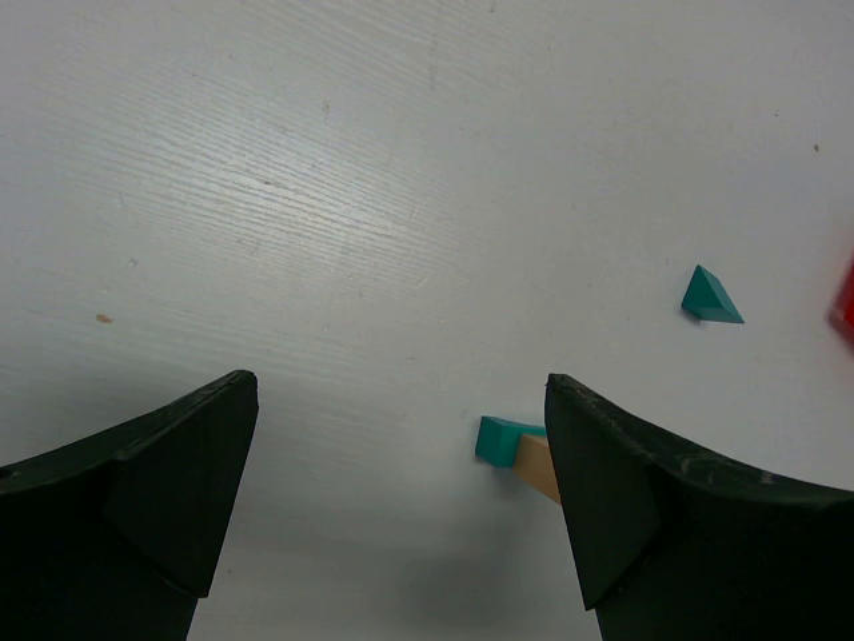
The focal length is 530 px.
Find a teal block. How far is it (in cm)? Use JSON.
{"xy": [499, 434], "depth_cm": 30.8}
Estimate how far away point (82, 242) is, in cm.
23.8
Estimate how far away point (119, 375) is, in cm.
24.8
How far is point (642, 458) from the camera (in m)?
0.085
